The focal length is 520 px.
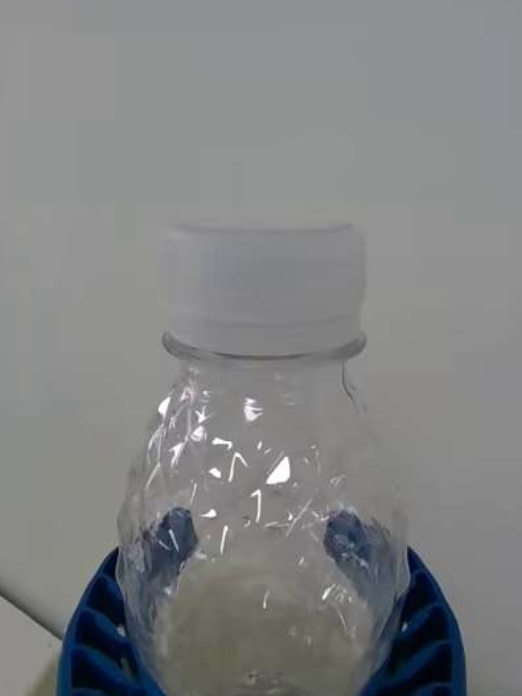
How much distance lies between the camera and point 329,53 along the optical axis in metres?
0.217

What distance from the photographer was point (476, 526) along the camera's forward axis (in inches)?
9.53

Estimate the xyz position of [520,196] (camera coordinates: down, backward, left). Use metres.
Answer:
(-0.057, -0.198, -0.098)

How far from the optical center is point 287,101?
0.769 feet

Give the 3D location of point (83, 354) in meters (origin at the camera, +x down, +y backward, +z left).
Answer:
(0.005, -0.378, 0.129)

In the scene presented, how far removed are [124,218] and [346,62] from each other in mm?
155

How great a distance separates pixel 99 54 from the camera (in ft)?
0.911

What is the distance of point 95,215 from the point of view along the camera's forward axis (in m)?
0.323

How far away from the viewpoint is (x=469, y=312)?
0.729 ft

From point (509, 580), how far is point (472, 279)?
0.146 metres

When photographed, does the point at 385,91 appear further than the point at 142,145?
No

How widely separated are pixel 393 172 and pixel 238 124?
7.9 centimetres

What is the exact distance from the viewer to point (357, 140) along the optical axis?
8.81 inches

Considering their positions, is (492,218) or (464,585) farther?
(464,585)

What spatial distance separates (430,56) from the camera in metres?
0.199

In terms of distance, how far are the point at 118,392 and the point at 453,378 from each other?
236mm

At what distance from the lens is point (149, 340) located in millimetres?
336

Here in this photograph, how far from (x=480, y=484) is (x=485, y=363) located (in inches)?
2.22

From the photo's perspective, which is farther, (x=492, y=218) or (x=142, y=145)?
(x=142, y=145)

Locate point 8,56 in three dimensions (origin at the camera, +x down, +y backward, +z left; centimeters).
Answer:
(-17.2, -31.2, 14.9)

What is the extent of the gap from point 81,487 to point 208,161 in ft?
1.021
